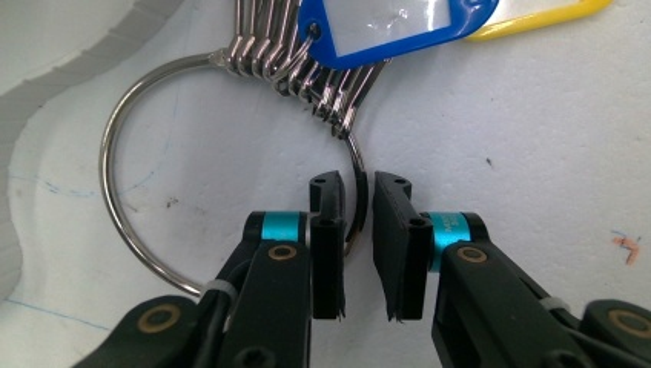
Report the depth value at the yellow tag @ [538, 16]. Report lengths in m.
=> 0.091 m
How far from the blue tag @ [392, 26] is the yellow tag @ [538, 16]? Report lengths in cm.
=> 4.5 cm
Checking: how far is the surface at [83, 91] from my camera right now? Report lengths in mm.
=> 107 mm
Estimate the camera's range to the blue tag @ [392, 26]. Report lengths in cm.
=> 7.9 cm
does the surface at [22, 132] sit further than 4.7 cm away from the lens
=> yes
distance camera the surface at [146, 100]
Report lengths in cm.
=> 10.6 cm
